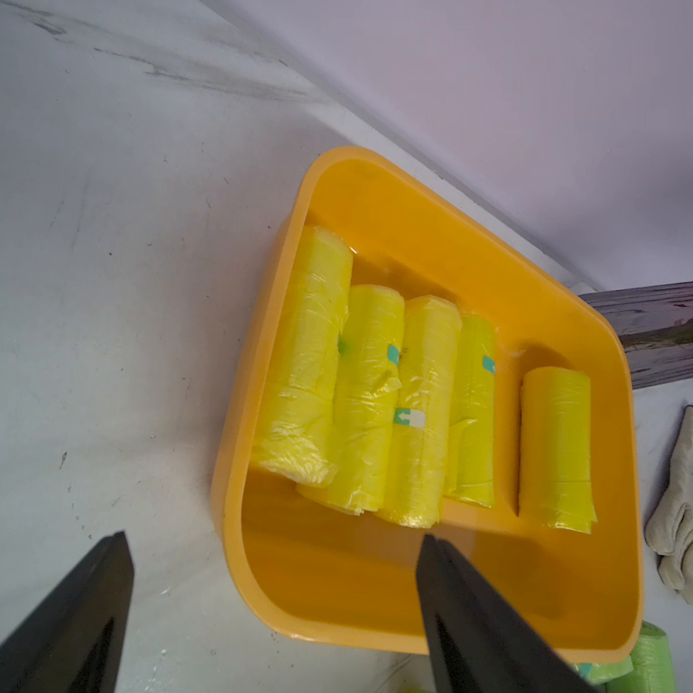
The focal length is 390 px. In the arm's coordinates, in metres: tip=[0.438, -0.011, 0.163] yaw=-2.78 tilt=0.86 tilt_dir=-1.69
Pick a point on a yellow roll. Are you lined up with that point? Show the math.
Yellow roll: at (296, 410)
Going straight down, the gripper lands at: (171, 504)
Gap right in the picture ≈ 0.048 m
Gap up in the picture ≈ 0.045 m
Picture right, in the arm's axes = (cos(yaw), sin(yaw)) = (cos(-2.78), sin(-2.78)) = (-0.935, -0.354)
Picture up, in the arm's axes = (-sin(yaw), cos(yaw)) = (0.354, -0.935)
Move = gap right × picture right + gap up × picture up = 0.048 × (-0.935, -0.354) + 0.045 × (0.354, -0.935) = (-0.029, -0.059) m
Goal = tip + move = (0.438, -0.011) + (-0.029, -0.059) = (0.409, -0.070) m
Distance to move = √((-0.029)² + (-0.059)²) = 0.066 m
Lined up (within 0.02 m)? 0.066 ≥ 0.02, so no
